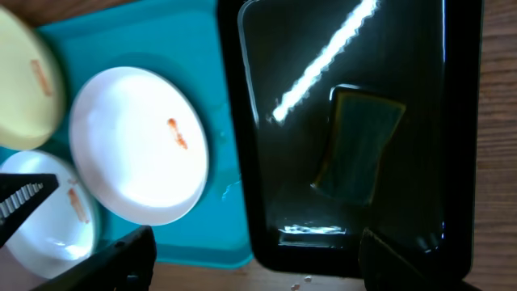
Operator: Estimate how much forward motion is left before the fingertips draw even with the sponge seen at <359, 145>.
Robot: 149 mm
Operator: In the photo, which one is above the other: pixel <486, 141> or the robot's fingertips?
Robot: pixel <486, 141>
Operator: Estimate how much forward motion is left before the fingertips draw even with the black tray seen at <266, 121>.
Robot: 179 mm
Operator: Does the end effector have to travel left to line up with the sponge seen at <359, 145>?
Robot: no
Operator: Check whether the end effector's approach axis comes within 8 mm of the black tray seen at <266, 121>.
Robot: no
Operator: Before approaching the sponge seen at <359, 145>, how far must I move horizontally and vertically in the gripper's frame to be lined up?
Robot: right by 95 mm / down by 31 mm
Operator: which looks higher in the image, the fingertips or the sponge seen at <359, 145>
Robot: the sponge seen at <359, 145>
